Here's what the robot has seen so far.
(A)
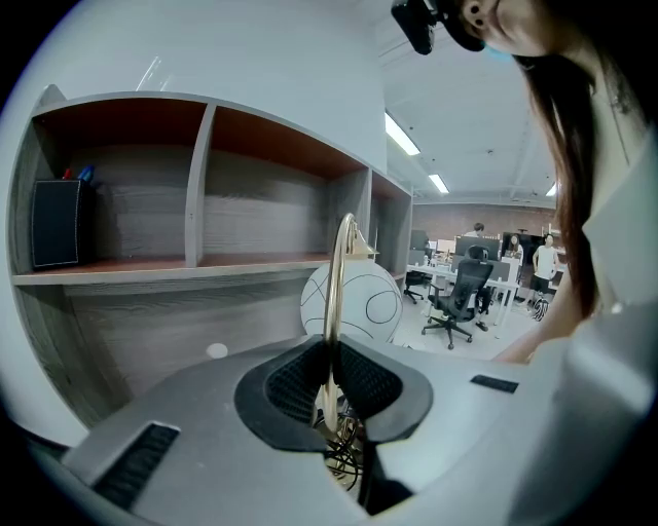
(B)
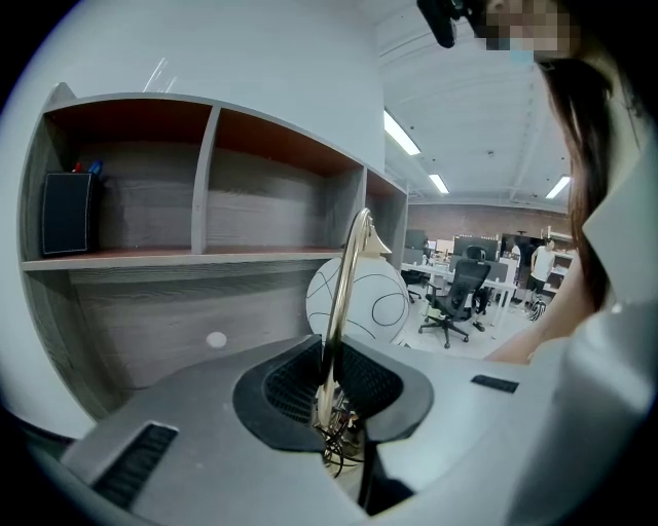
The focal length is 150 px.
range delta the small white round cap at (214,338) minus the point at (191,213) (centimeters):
6
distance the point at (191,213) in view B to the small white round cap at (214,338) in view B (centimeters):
28
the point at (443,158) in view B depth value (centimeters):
222
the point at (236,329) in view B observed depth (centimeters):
33
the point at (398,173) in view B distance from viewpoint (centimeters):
316
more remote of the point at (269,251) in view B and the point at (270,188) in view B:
point at (270,188) in view B
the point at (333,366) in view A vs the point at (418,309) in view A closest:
point at (333,366) in view A
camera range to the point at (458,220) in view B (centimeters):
364
